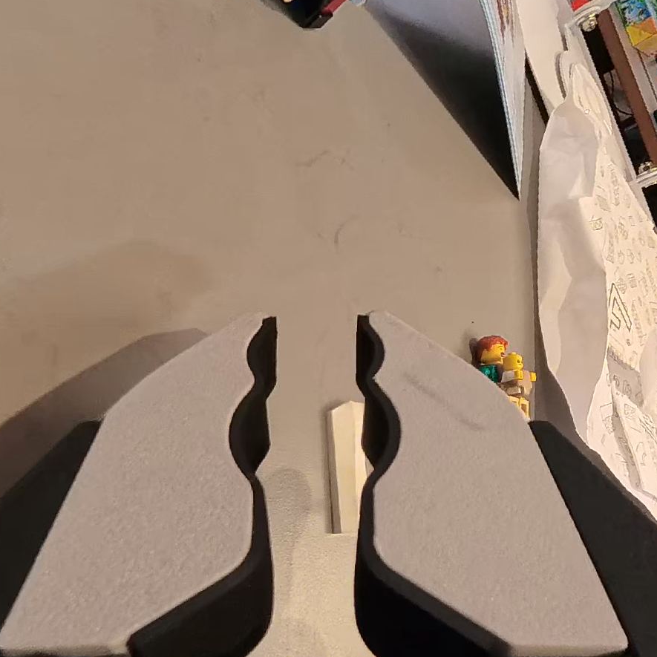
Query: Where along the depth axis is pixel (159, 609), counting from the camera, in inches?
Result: 2.5 inches
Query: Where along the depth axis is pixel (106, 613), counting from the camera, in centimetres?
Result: 6.4 centimetres
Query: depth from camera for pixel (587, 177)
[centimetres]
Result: 34.3 centimetres
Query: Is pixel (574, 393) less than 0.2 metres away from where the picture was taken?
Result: no
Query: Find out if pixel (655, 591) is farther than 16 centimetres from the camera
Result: no
